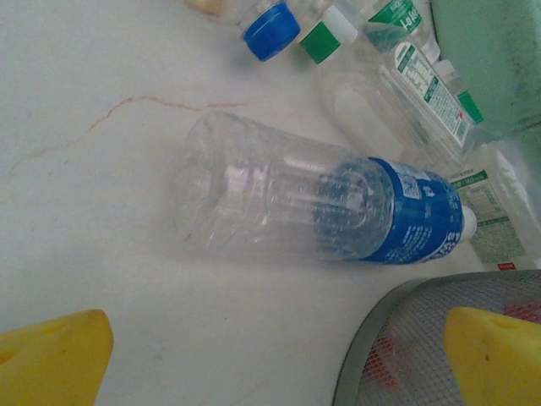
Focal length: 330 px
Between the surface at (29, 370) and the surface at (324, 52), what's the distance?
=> Roughly 21 cm in a straight line.
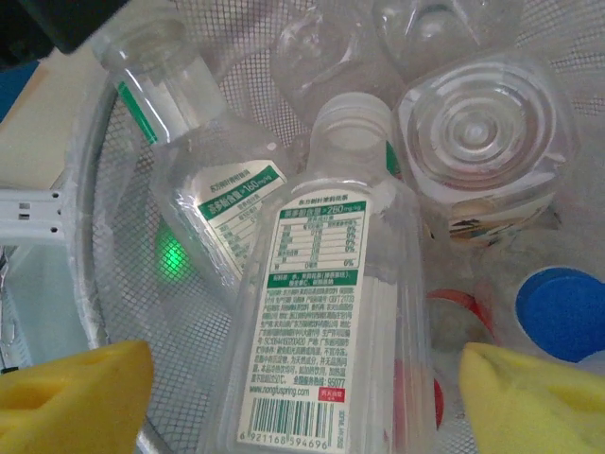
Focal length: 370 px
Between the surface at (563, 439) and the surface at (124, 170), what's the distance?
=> Roughly 20 cm in a straight line.
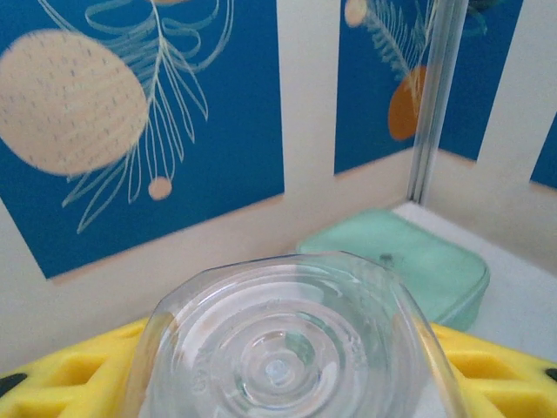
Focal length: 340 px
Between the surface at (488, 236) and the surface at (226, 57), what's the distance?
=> Roughly 68 cm in a straight line.
